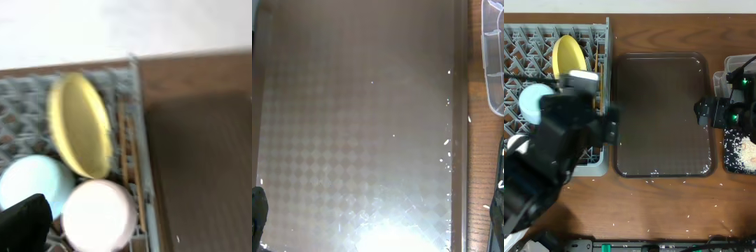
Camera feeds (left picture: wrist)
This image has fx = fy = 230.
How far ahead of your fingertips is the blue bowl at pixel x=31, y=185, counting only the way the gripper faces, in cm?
about 20.3cm
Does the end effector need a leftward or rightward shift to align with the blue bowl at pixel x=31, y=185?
left
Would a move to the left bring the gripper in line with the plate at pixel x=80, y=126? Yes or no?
yes
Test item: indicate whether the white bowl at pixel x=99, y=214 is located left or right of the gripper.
left
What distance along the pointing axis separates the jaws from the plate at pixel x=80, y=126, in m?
about 0.298m
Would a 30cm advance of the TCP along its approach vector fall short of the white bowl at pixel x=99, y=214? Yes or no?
no
